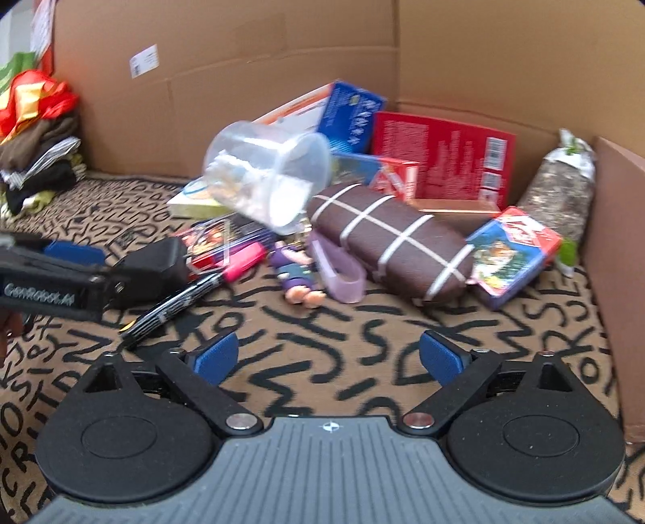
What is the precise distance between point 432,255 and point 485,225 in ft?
0.272

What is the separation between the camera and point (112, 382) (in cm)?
6.9

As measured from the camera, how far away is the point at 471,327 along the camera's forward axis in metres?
0.185

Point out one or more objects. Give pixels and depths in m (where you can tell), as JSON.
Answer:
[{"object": "figurine", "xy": [298, 277], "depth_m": 0.204}, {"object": "brown container box", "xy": [616, 261]}, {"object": "grain bag", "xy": [560, 198], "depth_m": 0.211}, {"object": "card pack", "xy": [512, 250], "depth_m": 0.208}]

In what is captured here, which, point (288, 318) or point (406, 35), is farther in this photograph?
point (406, 35)

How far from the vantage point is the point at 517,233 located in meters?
0.216

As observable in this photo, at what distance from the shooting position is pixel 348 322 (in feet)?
0.635

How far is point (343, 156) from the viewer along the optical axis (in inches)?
11.18

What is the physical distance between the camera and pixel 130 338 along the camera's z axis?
172 mm

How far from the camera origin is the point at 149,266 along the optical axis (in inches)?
8.07

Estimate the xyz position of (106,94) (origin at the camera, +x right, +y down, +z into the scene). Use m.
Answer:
(-0.455, -0.338, 0.409)

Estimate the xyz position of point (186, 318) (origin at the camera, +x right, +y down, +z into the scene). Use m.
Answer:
(-0.108, 0.041, 0.203)

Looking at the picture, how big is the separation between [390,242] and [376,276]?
2.7cm

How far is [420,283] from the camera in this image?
0.614 ft

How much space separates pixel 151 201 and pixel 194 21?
277mm

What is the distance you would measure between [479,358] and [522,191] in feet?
0.895

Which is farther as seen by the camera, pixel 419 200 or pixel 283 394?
pixel 419 200

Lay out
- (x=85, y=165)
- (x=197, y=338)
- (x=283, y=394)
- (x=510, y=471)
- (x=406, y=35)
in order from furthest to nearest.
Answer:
1. (x=85, y=165)
2. (x=406, y=35)
3. (x=197, y=338)
4. (x=283, y=394)
5. (x=510, y=471)
